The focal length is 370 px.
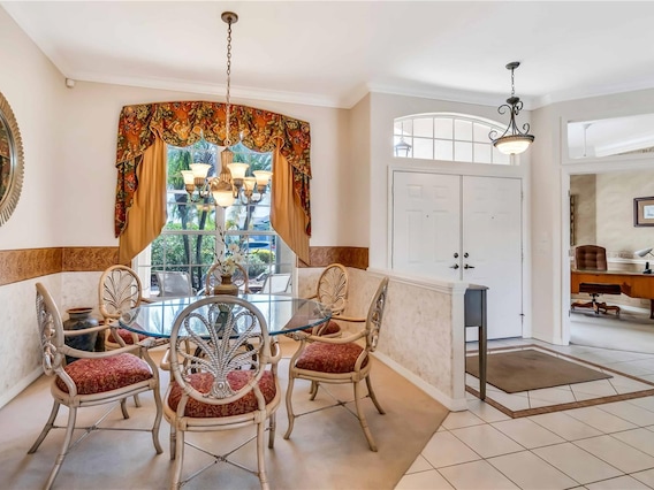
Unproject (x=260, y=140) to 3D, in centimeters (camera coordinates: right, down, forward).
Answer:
(-74, -116, 417)

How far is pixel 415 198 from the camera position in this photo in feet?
13.9

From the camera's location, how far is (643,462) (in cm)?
205

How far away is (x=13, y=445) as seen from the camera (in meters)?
2.20

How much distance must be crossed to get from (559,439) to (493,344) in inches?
81.9

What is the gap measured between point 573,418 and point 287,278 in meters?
3.01

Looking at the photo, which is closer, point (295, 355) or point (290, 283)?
point (295, 355)

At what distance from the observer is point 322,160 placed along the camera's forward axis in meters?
4.48

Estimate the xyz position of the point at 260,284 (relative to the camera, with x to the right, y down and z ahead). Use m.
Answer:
(-0.77, 0.46, 4.33)

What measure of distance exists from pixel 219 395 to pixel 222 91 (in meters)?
3.47

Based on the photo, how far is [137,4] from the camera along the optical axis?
269 cm

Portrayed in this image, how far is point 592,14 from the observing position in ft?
9.14

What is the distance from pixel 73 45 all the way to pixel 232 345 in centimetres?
321

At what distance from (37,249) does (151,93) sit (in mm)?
1905

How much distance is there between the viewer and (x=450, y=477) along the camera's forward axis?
6.31 ft

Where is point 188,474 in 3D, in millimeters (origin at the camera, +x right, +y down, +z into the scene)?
(-728, 1207, 1963)

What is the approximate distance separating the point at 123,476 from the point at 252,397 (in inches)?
33.4

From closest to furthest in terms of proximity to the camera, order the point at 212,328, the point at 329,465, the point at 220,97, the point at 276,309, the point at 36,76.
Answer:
the point at 212,328 < the point at 329,465 < the point at 276,309 < the point at 36,76 < the point at 220,97

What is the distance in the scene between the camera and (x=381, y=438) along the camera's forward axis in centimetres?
230

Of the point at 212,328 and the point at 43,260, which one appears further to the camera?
the point at 43,260

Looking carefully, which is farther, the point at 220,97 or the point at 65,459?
the point at 220,97

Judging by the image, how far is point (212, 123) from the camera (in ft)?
13.2

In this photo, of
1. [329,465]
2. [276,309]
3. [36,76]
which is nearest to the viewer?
[329,465]
